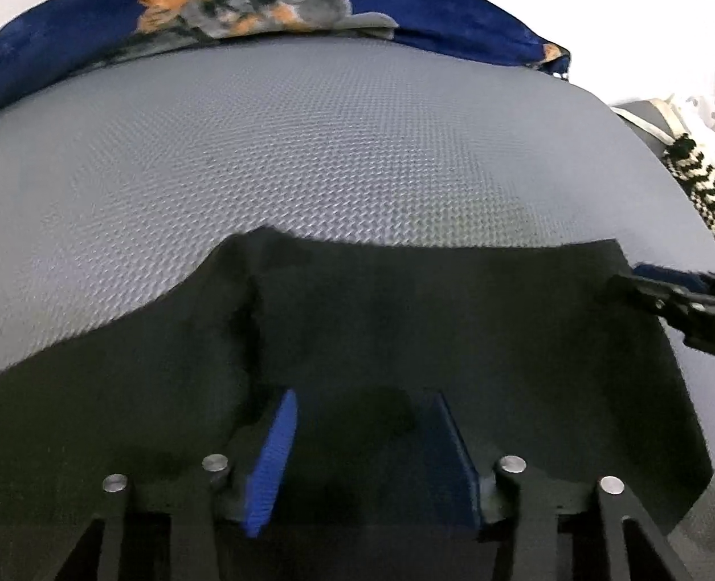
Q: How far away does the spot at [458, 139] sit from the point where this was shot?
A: I'd say 25.3 centimeters.
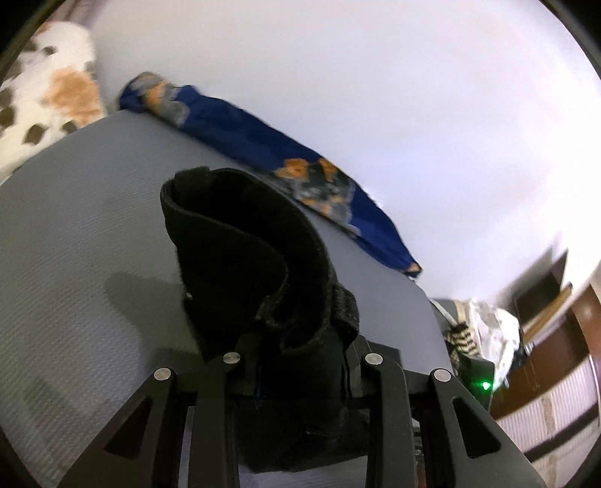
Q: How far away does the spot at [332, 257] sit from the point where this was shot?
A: I'd say 51.4 centimeters.
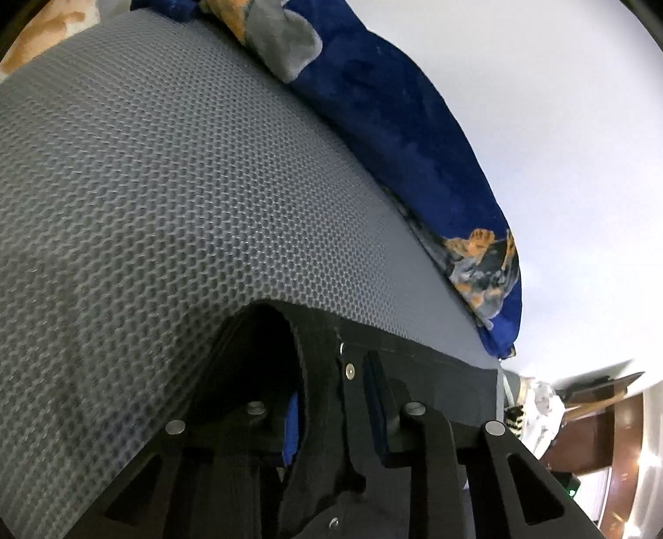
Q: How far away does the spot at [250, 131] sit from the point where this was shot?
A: I'd say 17.9 centimeters.
